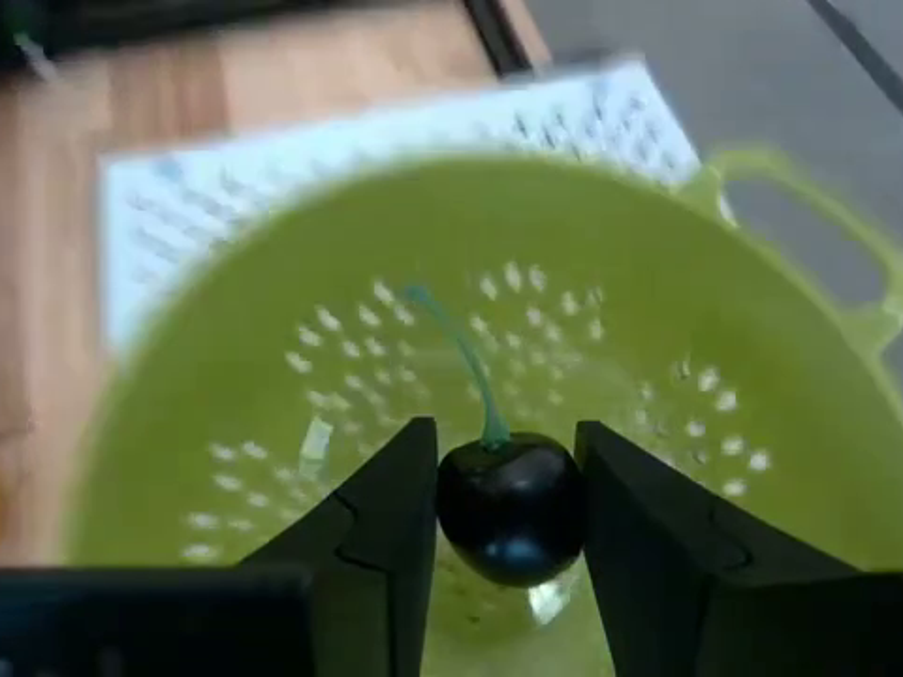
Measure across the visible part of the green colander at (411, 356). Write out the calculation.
Actual size ≈ 14.6 cm
Opposite edges: (135, 355), (878, 360)
Size in the image = √((878 - 135)² + (360 - 355)²) = 743 px
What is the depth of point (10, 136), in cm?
40.5
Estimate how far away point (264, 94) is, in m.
0.425
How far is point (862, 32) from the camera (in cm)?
168.3
